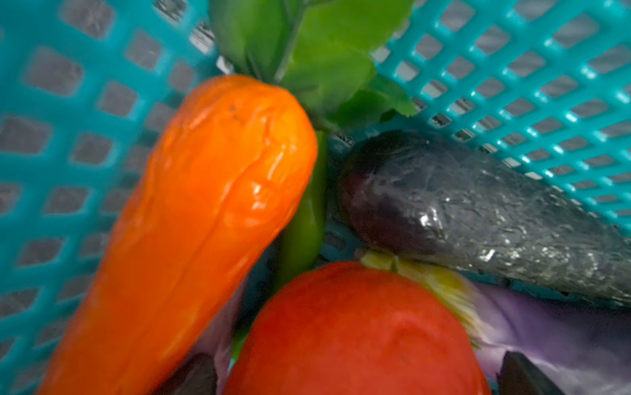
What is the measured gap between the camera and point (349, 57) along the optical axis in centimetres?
7.7

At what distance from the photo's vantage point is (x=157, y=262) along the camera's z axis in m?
0.076

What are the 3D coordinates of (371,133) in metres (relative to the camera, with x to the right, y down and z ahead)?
(0.019, -0.020, 0.107)

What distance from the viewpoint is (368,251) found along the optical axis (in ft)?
0.383

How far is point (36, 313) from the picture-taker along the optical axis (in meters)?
0.081

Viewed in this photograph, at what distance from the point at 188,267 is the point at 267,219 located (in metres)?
0.019

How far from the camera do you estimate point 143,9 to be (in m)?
0.065

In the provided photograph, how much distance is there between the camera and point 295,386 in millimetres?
73

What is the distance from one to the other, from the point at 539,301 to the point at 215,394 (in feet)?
0.379

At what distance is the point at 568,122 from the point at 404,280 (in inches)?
2.37

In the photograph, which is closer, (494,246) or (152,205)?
(152,205)

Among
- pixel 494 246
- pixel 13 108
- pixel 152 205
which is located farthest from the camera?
pixel 494 246

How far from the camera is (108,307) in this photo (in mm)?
79

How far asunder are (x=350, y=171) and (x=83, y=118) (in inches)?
2.49

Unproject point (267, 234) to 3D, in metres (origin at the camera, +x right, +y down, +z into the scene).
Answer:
(-0.011, 0.008, 0.081)

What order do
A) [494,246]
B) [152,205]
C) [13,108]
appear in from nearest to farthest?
[13,108], [152,205], [494,246]

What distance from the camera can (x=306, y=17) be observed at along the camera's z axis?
0.233 ft

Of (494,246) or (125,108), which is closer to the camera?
(125,108)

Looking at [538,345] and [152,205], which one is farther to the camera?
[538,345]

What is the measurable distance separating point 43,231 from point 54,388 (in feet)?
0.116

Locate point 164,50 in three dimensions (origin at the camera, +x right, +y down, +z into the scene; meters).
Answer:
(-0.031, -0.029, 0.074)

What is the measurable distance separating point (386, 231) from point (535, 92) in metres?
0.053

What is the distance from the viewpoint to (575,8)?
0.185ft
